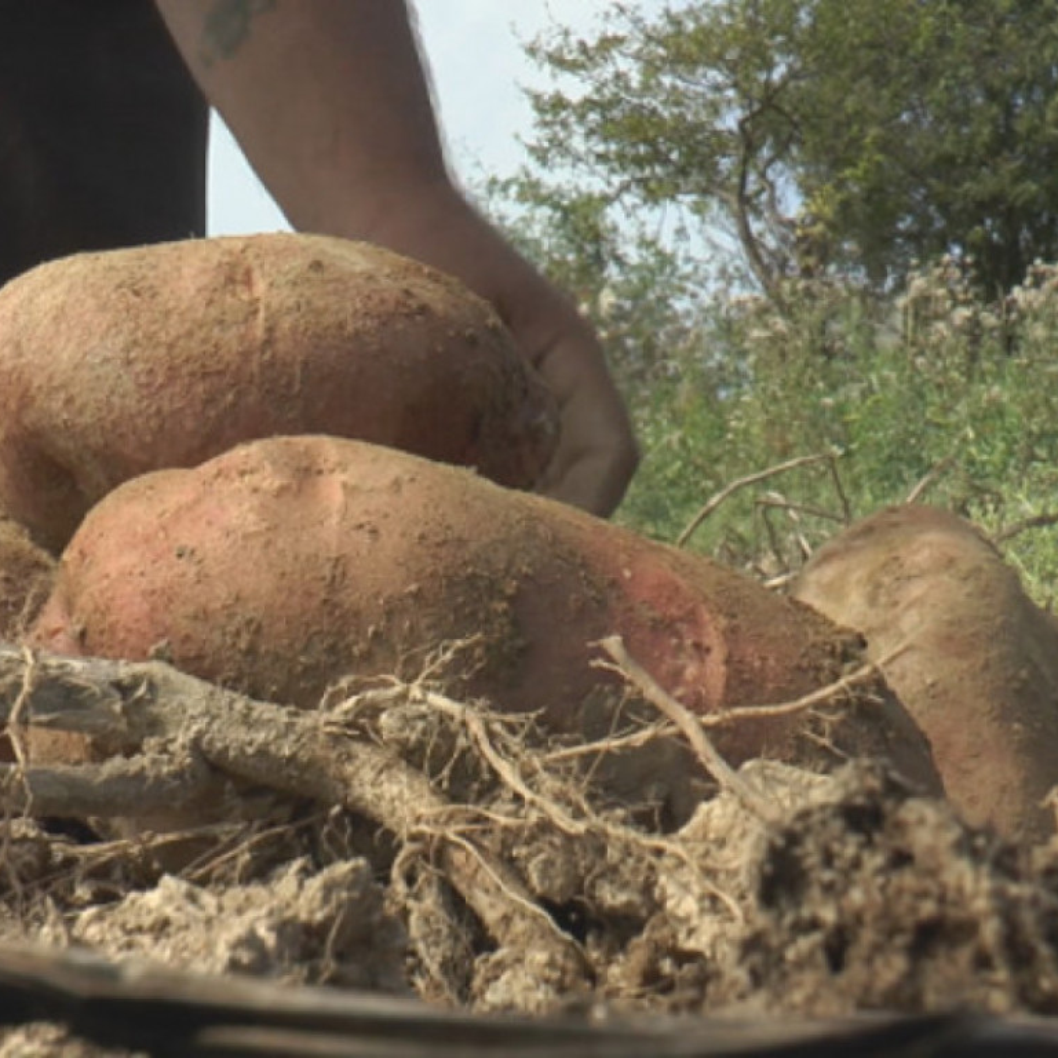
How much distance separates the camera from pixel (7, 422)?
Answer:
Maybe 92.8cm.
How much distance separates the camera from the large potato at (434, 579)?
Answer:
Maybe 81.4cm.
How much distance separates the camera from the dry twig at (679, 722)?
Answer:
Maybe 77.6cm.
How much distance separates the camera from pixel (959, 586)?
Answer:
Maybe 98.1cm.
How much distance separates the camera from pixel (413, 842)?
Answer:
Maybe 76.8cm.
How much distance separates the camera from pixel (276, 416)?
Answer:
Maybe 90.1cm.
